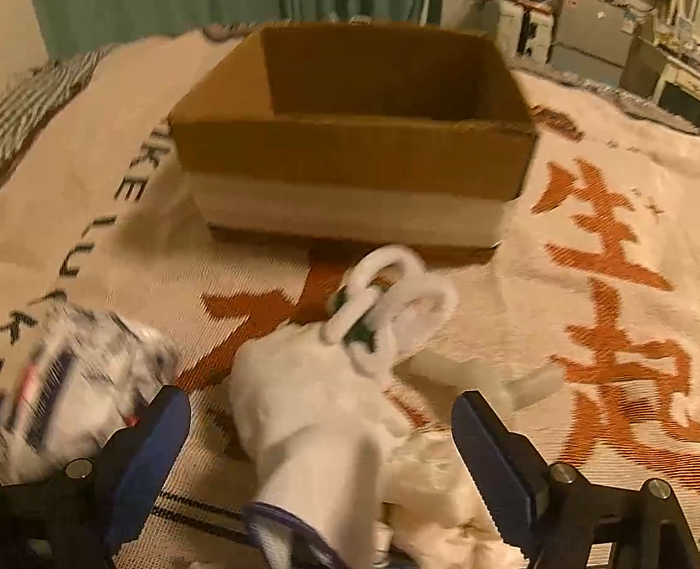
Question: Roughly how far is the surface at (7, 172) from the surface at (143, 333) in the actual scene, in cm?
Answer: 47.0 centimeters.

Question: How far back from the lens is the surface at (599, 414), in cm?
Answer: 18.5 centimeters.

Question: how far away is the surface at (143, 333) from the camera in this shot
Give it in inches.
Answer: 7.3 inches.

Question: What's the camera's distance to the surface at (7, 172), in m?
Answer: 0.371 meters.

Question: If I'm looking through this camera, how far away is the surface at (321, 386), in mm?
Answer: 158 millimeters.

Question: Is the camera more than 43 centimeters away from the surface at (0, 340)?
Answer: No.

